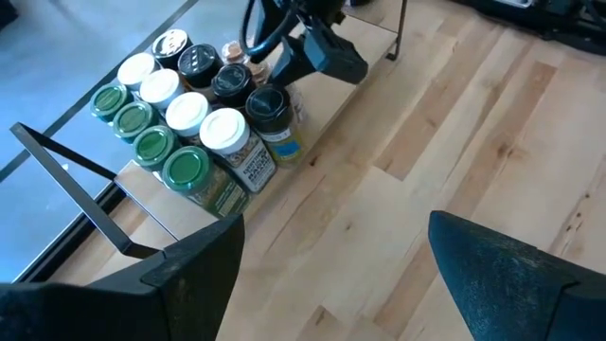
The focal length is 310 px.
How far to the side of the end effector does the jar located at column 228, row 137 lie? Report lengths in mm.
80mm to the left
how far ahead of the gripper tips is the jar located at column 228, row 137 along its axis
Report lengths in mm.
175mm
